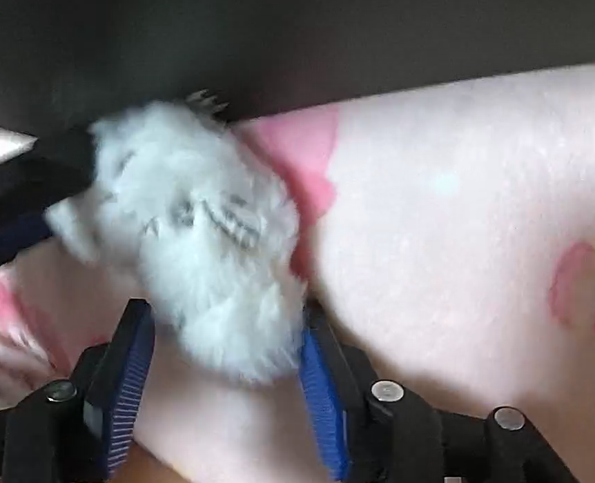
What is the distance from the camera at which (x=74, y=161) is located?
0.10 metres

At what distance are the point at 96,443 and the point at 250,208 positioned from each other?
0.216 feet

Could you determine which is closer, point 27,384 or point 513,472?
point 513,472

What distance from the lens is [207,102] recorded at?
106mm

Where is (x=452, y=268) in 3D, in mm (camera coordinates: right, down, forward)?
(39, 7, 103)

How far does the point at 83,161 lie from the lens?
106mm

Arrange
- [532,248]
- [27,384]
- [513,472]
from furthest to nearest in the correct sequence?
1. [27,384]
2. [532,248]
3. [513,472]

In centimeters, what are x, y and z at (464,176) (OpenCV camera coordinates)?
(4.3, -1.5, 10.1)

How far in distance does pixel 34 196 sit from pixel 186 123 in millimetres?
47

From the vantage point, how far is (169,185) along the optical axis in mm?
103

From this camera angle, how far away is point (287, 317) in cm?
10.7

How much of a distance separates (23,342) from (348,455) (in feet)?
0.47

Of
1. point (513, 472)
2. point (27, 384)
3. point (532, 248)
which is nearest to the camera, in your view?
point (513, 472)

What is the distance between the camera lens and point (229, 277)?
103mm

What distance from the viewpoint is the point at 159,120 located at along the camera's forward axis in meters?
0.10

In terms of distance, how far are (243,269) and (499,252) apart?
2.52 inches

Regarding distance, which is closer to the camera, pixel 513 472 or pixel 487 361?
pixel 513 472

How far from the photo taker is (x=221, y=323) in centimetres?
10.2

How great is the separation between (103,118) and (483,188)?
0.10 m

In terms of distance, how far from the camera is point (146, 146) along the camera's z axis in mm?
103

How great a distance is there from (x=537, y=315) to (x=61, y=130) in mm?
138

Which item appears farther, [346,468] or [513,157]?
[513,157]

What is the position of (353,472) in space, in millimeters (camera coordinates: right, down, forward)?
(11, 41, 68)
